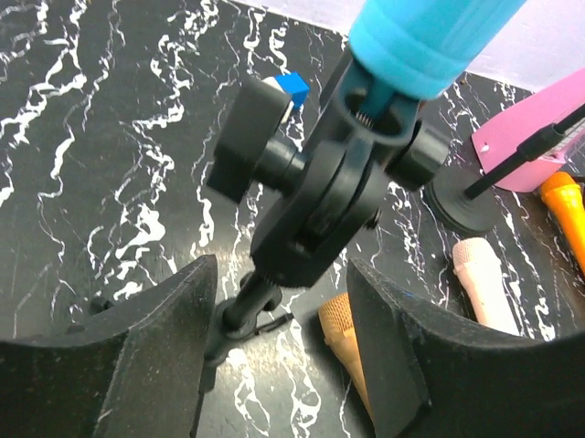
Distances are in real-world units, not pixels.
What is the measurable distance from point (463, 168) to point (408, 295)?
0.480 m

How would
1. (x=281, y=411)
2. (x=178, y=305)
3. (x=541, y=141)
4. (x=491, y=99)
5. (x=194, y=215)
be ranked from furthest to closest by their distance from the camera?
(x=491, y=99), (x=541, y=141), (x=194, y=215), (x=281, y=411), (x=178, y=305)

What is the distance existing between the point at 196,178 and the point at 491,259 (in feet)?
1.102

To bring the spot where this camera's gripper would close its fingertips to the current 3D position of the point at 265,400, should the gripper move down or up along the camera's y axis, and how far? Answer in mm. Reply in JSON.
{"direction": "down", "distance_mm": 130}

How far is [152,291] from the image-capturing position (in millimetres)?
102

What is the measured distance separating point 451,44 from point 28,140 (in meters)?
0.382

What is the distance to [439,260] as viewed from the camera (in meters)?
0.431

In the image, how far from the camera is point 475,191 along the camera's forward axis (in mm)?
464

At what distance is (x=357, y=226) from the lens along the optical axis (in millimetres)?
71

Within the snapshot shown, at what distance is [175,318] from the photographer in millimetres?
92

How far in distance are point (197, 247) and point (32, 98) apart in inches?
9.14

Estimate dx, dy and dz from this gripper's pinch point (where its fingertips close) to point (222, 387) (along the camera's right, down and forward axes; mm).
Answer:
(-49, 116, 140)

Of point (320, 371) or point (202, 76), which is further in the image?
point (202, 76)

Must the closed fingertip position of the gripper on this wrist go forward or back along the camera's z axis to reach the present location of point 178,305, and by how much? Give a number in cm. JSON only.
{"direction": "back", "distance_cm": 5.5}

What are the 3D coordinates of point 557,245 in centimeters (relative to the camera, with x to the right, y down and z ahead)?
(39.9, 3.4, 52.0)

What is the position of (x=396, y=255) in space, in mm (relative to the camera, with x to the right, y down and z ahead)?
(128, 39, 413)

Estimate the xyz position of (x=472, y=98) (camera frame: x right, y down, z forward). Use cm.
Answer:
(34.1, -22.7, 65.0)

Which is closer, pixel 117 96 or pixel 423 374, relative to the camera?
pixel 423 374

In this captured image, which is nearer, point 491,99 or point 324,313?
point 324,313

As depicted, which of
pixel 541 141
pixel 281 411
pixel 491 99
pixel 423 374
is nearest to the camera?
pixel 423 374

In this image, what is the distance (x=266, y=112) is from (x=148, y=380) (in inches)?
2.32

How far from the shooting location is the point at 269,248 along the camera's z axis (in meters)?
0.079

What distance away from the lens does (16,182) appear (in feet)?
1.034

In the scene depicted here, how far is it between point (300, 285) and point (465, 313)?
38.8cm

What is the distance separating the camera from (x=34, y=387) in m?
0.045

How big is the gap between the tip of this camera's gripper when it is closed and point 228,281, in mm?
195

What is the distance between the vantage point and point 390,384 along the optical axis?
8.8 centimetres
